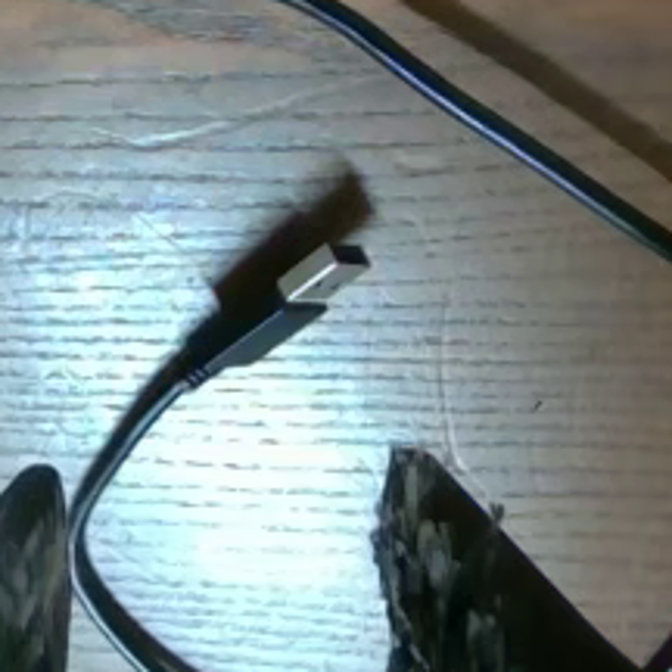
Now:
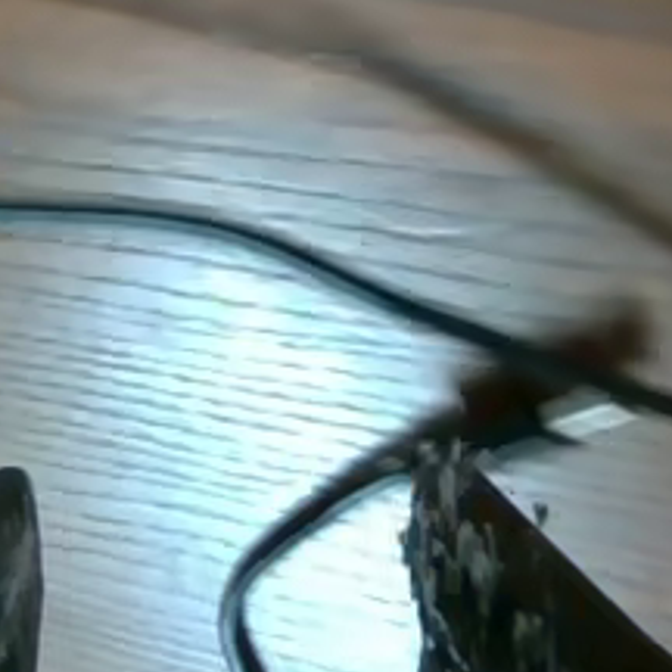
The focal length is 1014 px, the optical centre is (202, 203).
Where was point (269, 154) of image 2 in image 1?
[1, 87]
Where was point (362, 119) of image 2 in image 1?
[79, 41]
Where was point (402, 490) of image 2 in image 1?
[187, 393]
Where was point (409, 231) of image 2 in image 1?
[143, 142]
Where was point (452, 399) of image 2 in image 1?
[214, 297]
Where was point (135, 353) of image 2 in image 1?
out of view
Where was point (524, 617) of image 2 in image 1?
on the gripper
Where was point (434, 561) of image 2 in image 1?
on the gripper
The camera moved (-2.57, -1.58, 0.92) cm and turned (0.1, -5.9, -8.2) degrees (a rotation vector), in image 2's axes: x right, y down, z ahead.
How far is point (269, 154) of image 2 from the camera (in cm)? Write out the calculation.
Same point in image 1: (1, 87)
Lens distortion: small
With the camera's turn undone = (1, 87) rotated by (-0.1, 5.9, 8.2) degrees = (125, 71)
Parallax in x = 125 - 269 = -144 px
Pixels from centre = 125 - 202 = -77 px
Depth = (focal length * move right - pixels from centre * move ahead) / parallax = (1014 * (-2.57) - (-77) * 0.92) / (-144) = (-2605.98 - (-70.84)) / (-144) = -2535.14 / (-144) = 17.6 cm
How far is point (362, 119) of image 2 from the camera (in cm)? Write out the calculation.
Same point in image 1: (79, 41)
Lens distortion: small
With the camera's turn undone = (79, 41) rotated by (-0.1, 5.9, 8.2) degrees = (208, 35)
Parallax in x = 208 - 362 = -154 px
Pixels from centre = 208 - 202 = 6 px
Depth = (focal length * move right - pixels from centre * move ahead) / parallax = (1014 * (-2.57) - 6 * 0.92) / (-154) = (-2605.98 - 5.52) / (-154) = -2611.5 / (-154) = 17.0 cm
